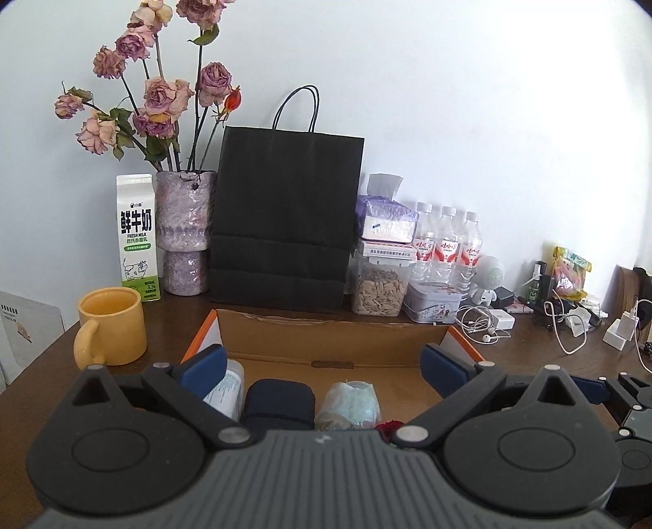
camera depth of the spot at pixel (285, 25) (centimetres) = 50.0
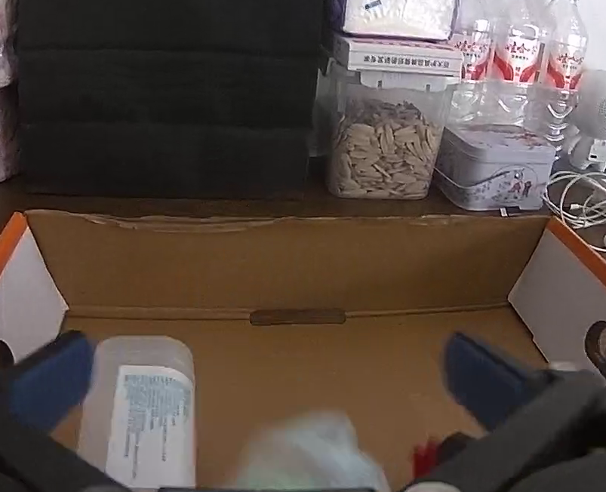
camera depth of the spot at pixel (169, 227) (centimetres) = 30.5
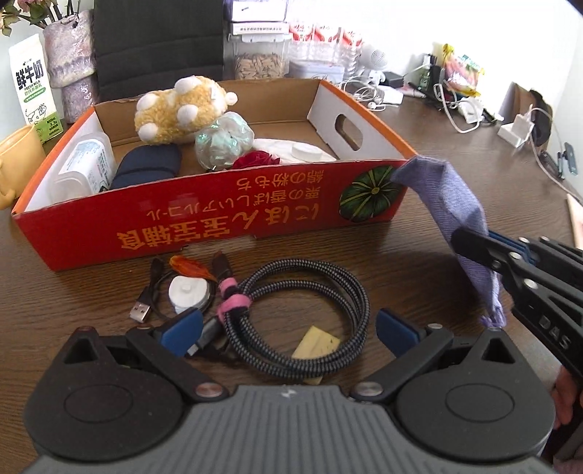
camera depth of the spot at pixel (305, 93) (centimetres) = 34.5
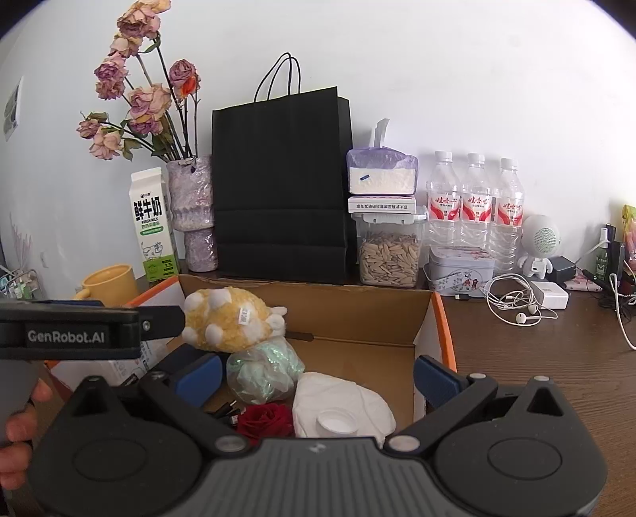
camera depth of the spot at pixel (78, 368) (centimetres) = 20.6
